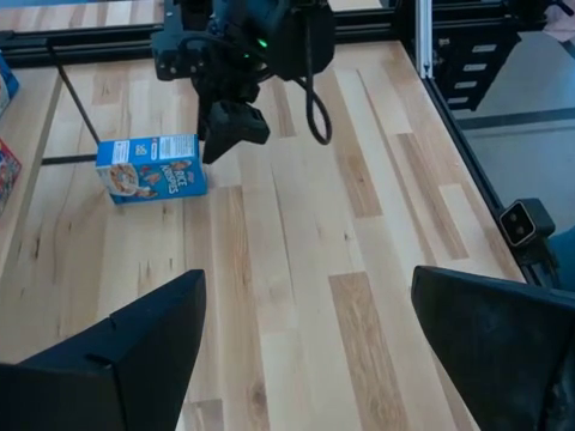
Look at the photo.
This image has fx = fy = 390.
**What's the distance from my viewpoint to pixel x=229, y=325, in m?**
0.423

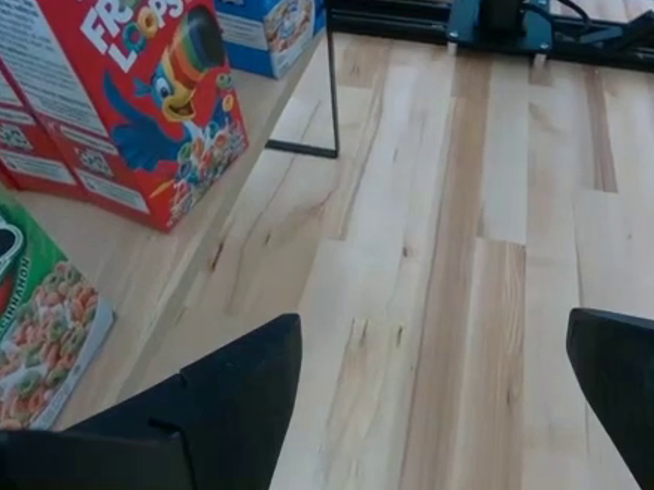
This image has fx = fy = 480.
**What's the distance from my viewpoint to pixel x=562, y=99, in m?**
0.525

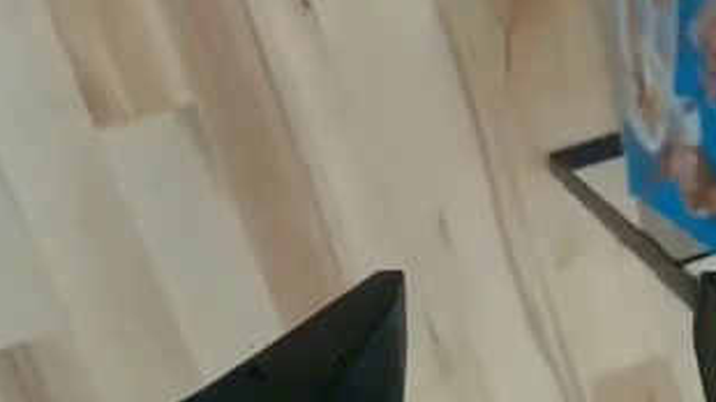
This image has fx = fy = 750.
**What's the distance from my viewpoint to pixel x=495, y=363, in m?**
0.367

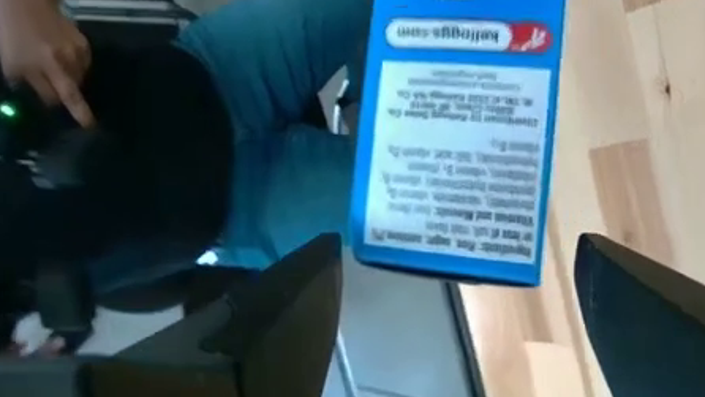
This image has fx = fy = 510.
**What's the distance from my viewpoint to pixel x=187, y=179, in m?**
0.771

